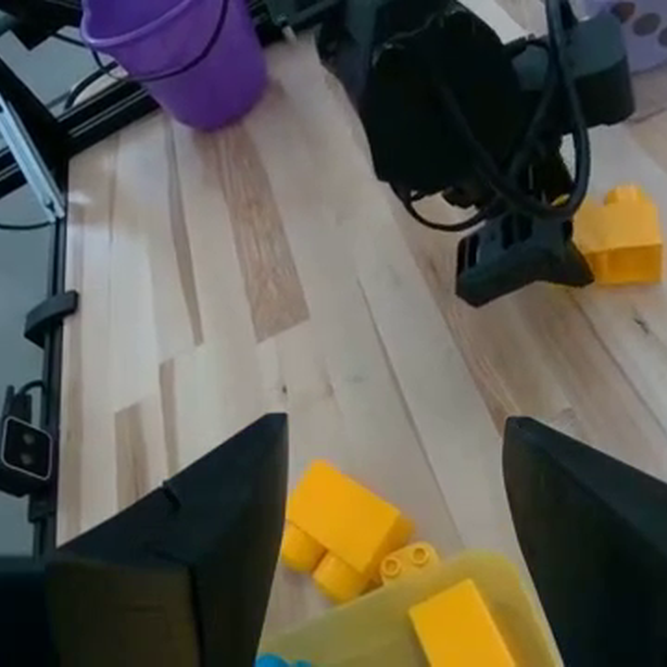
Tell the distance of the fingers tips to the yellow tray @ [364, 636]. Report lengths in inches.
9.0 in from the fingertips.

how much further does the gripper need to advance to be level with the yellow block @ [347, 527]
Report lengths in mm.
173 mm forward.

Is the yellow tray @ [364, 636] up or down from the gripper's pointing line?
In the end effector's frame, the vertical direction toward the yellow tray @ [364, 636] is down.

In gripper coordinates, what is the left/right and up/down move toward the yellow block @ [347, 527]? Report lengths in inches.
Move the gripper 0.3 in left and 6.1 in down.

